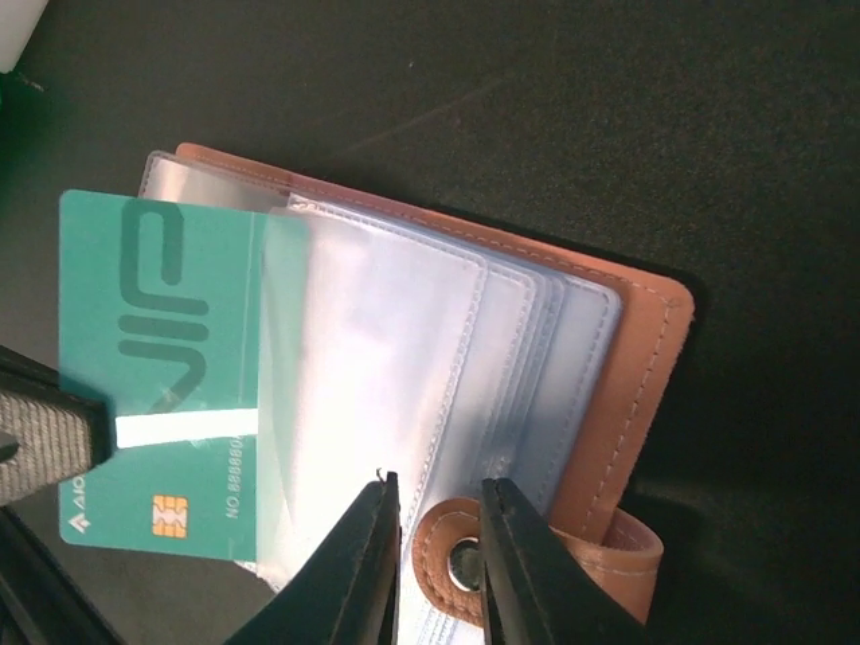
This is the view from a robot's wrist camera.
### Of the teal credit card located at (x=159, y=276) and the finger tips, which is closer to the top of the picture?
The teal credit card located at (x=159, y=276)

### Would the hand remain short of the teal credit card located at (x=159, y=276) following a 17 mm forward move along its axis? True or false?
True

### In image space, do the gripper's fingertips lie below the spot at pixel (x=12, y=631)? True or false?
False

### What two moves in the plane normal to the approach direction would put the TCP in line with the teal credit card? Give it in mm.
Left: 62 mm / up: 31 mm

